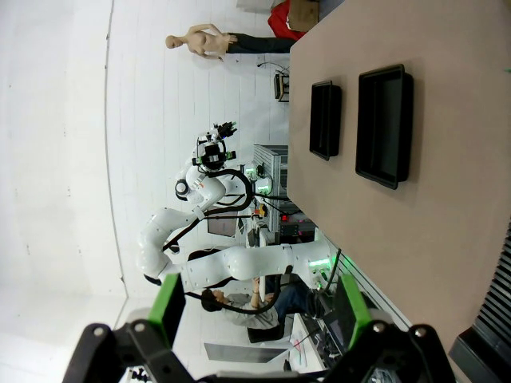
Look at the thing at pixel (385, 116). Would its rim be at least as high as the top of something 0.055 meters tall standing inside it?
No
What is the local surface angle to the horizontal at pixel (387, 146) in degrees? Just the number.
1
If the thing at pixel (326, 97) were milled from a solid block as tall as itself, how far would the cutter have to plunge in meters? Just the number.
0.019
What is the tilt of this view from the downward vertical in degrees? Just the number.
81
